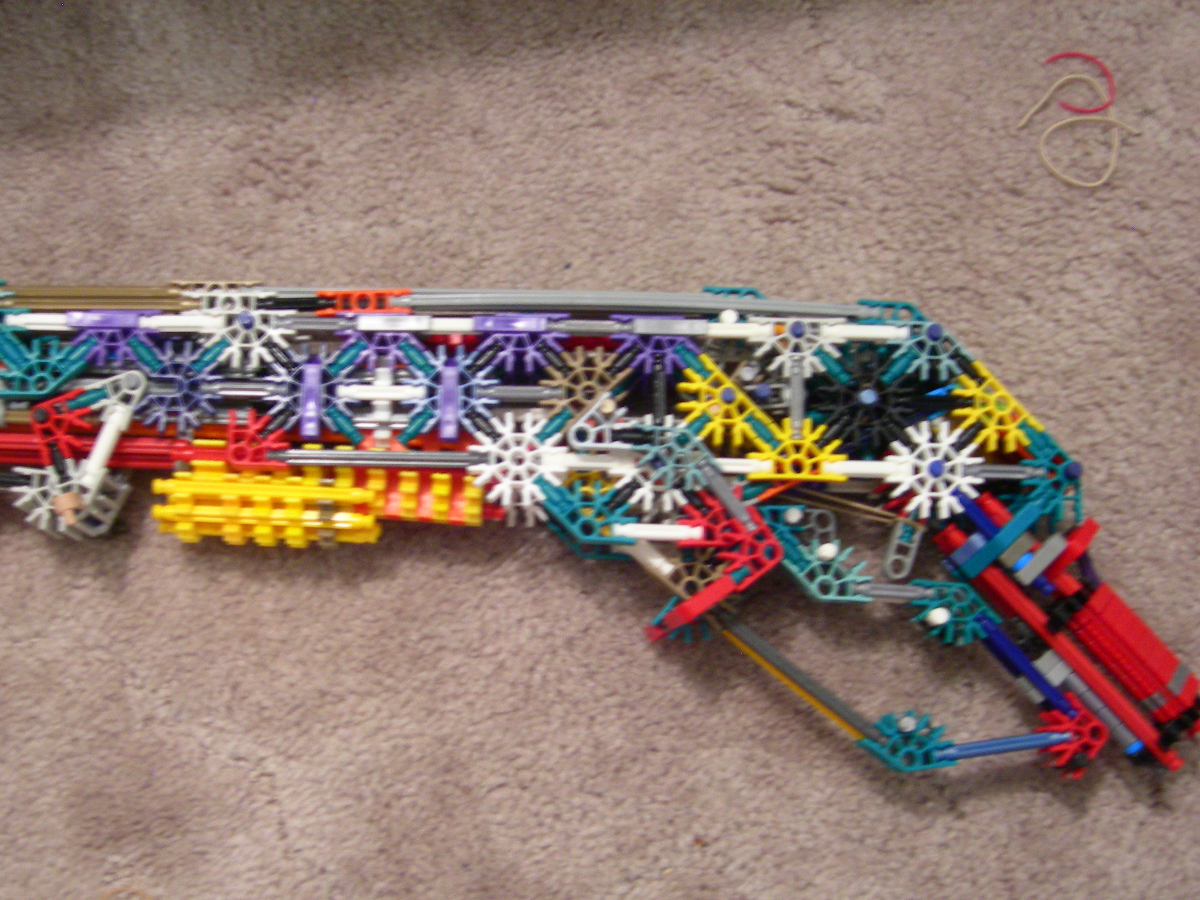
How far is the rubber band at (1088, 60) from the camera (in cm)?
74.7
